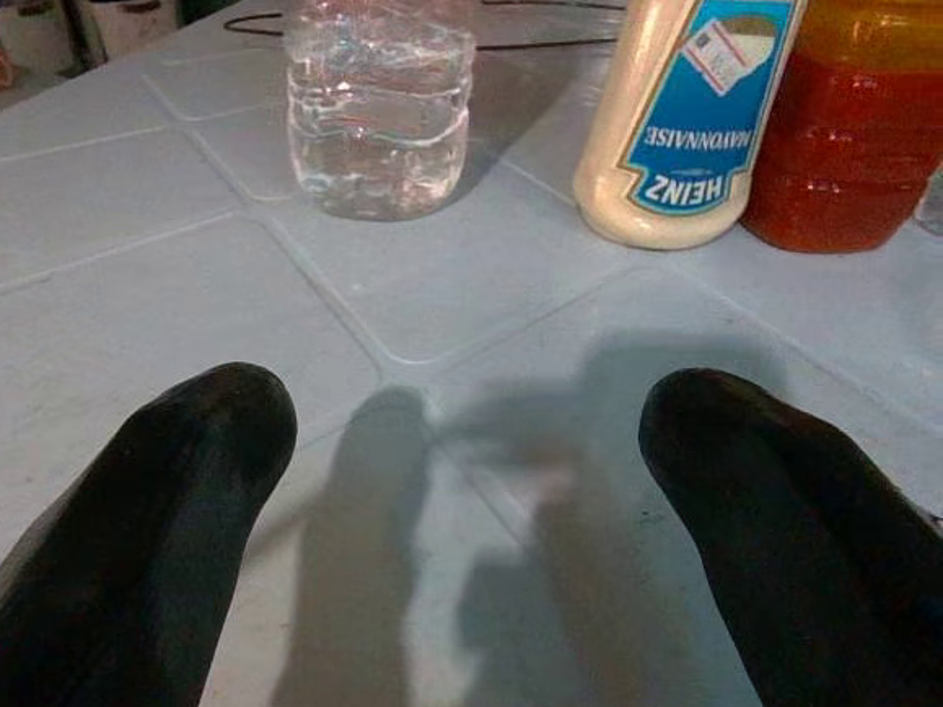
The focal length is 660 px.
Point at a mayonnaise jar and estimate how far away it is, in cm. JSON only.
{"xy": [697, 108], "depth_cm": 19.3}
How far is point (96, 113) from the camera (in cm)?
30.9
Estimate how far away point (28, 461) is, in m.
0.141
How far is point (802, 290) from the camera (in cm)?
20.9
